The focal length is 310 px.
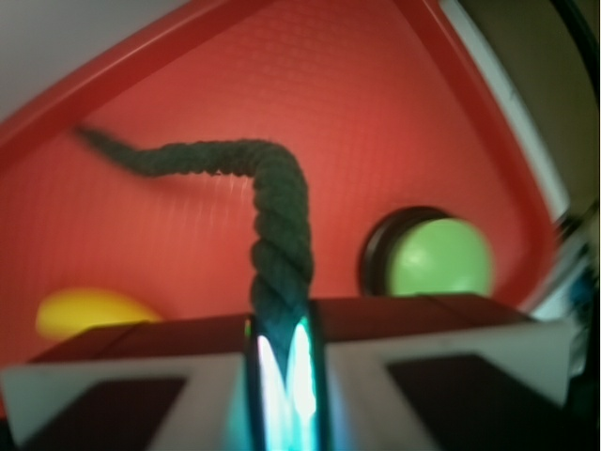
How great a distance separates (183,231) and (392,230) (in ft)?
0.425

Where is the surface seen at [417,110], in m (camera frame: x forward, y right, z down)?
(0.213, 0.093, -0.084)

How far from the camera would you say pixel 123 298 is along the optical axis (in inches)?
7.32

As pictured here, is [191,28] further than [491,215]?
No

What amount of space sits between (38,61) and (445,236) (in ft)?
0.877

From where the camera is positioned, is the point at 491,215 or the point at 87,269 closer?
the point at 87,269

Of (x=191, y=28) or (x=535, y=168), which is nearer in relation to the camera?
(x=191, y=28)

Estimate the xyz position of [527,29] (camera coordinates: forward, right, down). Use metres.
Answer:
(0.192, 0.168, -0.139)

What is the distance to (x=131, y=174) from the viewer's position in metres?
0.183

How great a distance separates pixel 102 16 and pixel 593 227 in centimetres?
39.8

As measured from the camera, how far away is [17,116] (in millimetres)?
161

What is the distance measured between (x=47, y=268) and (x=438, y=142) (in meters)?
0.270

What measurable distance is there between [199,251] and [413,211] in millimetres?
139

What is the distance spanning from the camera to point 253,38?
0.627 ft

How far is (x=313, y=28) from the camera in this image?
0.197 meters

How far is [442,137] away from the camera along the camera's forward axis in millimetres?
218

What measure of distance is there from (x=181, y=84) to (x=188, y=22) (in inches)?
1.36

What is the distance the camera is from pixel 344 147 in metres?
0.206

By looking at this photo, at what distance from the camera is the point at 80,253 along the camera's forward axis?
0.591 feet

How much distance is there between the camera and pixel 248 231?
0.647 feet

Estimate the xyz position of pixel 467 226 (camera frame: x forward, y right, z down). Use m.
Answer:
(0.186, 0.112, -0.002)
